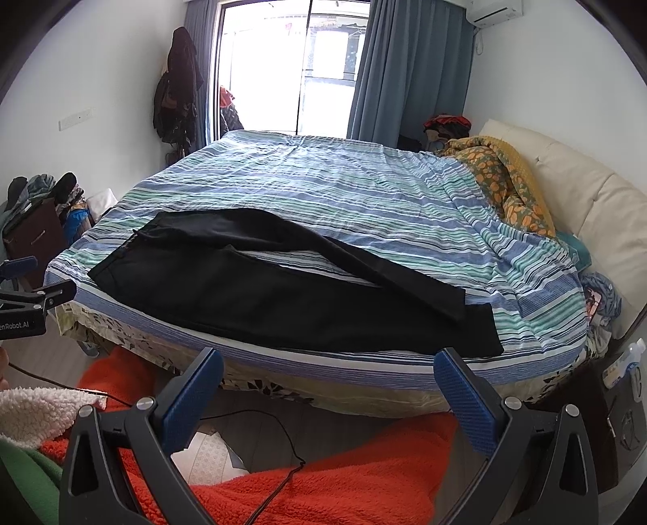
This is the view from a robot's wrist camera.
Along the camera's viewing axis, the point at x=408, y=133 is 225.3 centimetres out.
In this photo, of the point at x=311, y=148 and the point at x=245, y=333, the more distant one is the point at x=311, y=148.
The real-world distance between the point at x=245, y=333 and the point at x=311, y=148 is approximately 136.9 centimetres.
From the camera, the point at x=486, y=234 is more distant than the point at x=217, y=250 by 22.9 centimetres.
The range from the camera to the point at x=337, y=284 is 52.2 centimetres.
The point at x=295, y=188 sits 90.9 centimetres from the camera.
